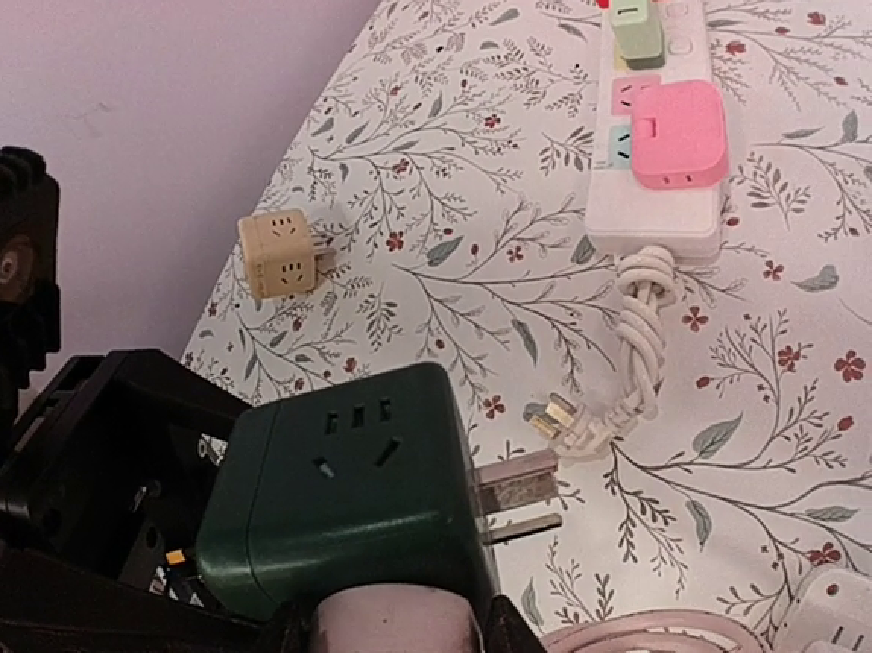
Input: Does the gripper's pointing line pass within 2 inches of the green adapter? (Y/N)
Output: Y.
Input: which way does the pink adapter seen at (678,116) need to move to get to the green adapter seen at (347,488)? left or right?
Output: Left.
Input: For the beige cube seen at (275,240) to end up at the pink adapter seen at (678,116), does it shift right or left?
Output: Right.
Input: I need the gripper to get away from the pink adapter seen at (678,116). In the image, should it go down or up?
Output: Down.
